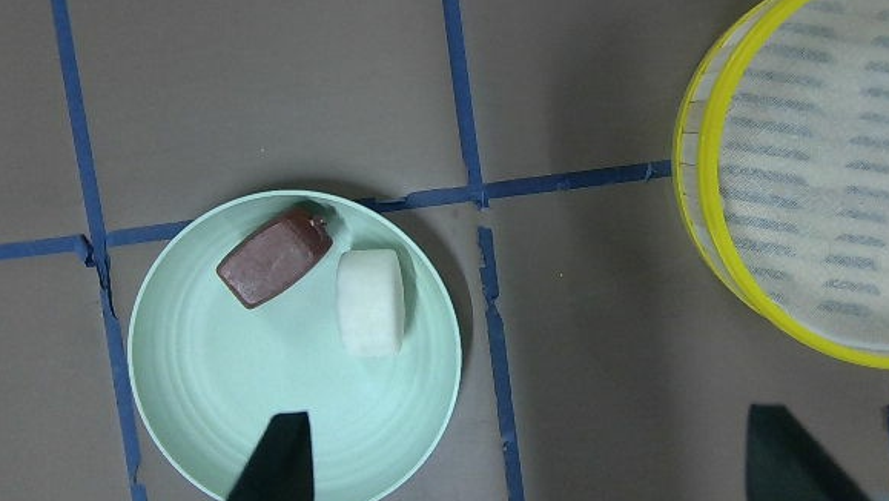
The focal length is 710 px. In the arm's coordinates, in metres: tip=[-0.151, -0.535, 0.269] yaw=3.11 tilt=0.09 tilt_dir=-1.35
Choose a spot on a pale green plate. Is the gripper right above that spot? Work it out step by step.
Pale green plate: at (217, 366)
Going straight down, the gripper lands at: (503, 252)
Error right in the image ≈ -0.183 m
Error up in the image ≈ -0.070 m
Image right, in the arm's axes = (cos(yaw), sin(yaw)) = (cos(3.11), sin(3.11)) = (-1.000, 0.032)
Image up, in the arm's axes = (-sin(yaw), cos(yaw)) = (-0.032, -1.000)
Move = error right × image right + error up × image up = -0.183 × (-1.000, 0.032) + (-0.070) × (-0.032, -1.000) = (0.185, 0.064) m
New position = tip + move = (-0.151, -0.535) + (0.185, 0.064) = (0.034, -0.471) m
Distance to move = √(0.185² + 0.064²) = 0.196 m
Lined up (within 0.02 m)? 0.196 ≥ 0.02, so no
